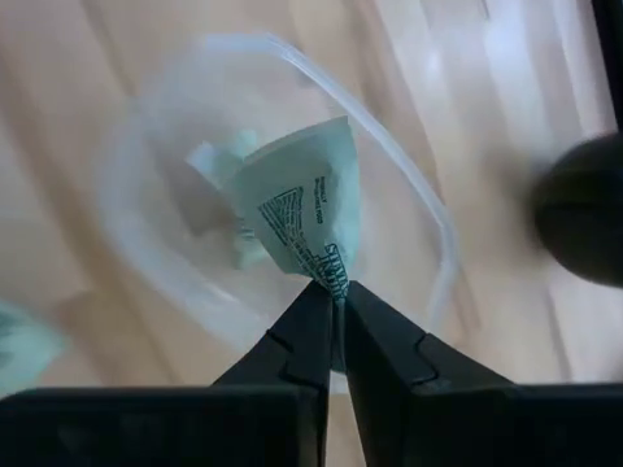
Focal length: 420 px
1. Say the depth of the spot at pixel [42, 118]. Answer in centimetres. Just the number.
15.2
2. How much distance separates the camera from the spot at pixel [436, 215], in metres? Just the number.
0.252
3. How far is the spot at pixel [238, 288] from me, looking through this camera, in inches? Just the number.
7.5
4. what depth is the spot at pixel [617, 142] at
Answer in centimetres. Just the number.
25.0
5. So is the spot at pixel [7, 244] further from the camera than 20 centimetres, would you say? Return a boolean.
false
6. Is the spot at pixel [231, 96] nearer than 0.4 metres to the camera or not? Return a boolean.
true
